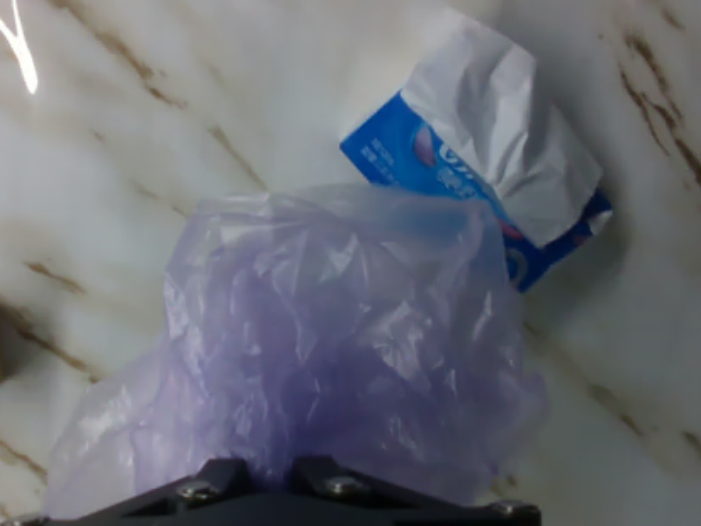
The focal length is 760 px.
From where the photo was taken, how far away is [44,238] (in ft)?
1.625

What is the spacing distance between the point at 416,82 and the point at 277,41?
100mm

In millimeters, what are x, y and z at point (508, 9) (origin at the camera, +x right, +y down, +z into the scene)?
(91, -148, 457)

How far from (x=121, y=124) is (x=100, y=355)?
0.526 ft

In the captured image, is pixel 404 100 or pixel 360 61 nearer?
pixel 404 100

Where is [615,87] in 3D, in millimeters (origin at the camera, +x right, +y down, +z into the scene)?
(156, -104, 470)

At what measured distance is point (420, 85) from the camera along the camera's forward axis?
0.413 metres

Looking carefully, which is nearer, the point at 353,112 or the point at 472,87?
the point at 472,87

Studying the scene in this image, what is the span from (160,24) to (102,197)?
11.6cm

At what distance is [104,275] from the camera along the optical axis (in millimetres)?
502

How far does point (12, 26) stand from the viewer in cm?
45.8

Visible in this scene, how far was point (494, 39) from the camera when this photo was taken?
1.382 feet

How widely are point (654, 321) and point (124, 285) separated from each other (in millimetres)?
345

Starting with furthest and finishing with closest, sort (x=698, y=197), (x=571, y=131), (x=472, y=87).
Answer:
1. (x=698, y=197)
2. (x=571, y=131)
3. (x=472, y=87)

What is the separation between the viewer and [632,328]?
1.676 ft

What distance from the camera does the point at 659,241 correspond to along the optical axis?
0.495m

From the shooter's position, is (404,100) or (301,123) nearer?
(404,100)

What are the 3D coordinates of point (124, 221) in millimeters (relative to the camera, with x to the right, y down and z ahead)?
(-148, -27, 492)

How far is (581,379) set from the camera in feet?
1.708

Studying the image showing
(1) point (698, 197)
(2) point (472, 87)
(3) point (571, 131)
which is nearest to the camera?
(2) point (472, 87)

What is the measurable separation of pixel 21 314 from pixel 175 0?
0.770 feet

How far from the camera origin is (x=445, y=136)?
1.386 feet

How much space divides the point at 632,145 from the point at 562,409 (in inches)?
6.97
